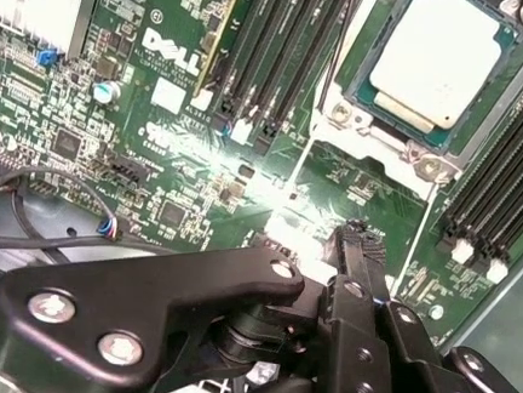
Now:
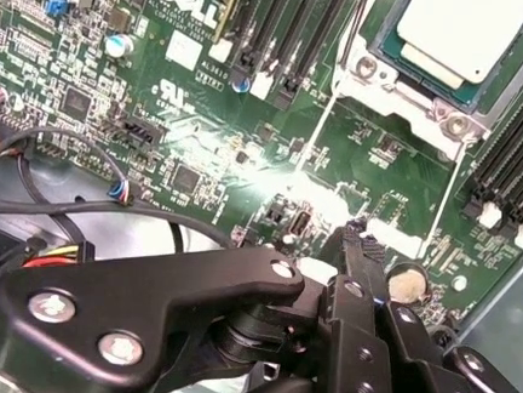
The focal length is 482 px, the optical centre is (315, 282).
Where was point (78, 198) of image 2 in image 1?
[70, 229]
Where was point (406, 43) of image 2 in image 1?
[378, 91]
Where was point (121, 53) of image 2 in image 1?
[109, 99]
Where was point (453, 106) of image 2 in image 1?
[426, 148]
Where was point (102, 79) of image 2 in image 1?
[91, 122]
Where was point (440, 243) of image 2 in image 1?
[416, 274]
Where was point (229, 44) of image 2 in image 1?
[210, 93]
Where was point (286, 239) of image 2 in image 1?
hidden
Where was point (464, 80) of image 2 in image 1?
[435, 125]
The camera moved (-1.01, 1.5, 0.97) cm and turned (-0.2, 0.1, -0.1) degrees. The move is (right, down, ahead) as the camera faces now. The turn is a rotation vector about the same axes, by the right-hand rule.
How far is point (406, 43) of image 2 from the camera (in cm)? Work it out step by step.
In image 1: (378, 91)
Lens distortion: small
Without the rotation = (378, 91) rotated by (0.2, -0.1, 0.1) degrees = (378, 89)
Shift in y = 89 - 43 = 46 px
Pixels from centre = 89 - 282 = -193 px
Depth = (focal length * move down - pixels from centre * move ahead) / shift = (482 * 1.5 - (-193) * 0.97) / 46 = (723 - (-187.21)) / 46 = 910.21 / 46 = 19.8 cm
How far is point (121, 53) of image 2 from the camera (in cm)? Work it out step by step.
In image 1: (109, 99)
Lens distortion: small
Without the rotation = (109, 99) rotated by (0.2, -0.1, 0.1) degrees = (108, 97)
Shift in y = 97 - 53 = 44 px
Pixels from centre = 97 - 282 = -185 px
Depth = (focal length * move down - pixels from centre * move ahead) / shift = (482 * 1.5 - (-185) * 0.97) / 44 = (723 - (-179.45)) / 44 = 902.45 / 44 = 20.5 cm
